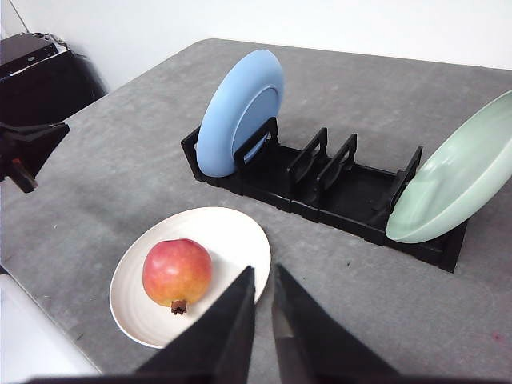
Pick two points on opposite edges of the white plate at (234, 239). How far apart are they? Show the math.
Actual size ≈ 20.1 cm
Edge pixels: (111, 309), (264, 233)
Size in the image = √((264 - 111)² + (309 - 233)²) = 171 px
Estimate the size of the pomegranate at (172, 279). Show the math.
Actual size ≈ 7.8 cm
Edge pixels: (158, 303), (195, 243)
Size in the image = √((195 - 158)² + (303 - 243)²) = 70 px
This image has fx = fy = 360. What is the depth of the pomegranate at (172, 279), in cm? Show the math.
Distance from the camera = focal length · actual size / size in the image = 360 · 7.8 / 70 = 40.1 cm
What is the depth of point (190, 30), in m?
1.12
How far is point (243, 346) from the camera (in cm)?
9.2
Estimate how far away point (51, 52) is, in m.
1.55
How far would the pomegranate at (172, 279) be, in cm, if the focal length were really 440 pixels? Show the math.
Distance from the camera = focal length · actual size / size in the image = 440 · 7.8 / 70 = 49.0 cm
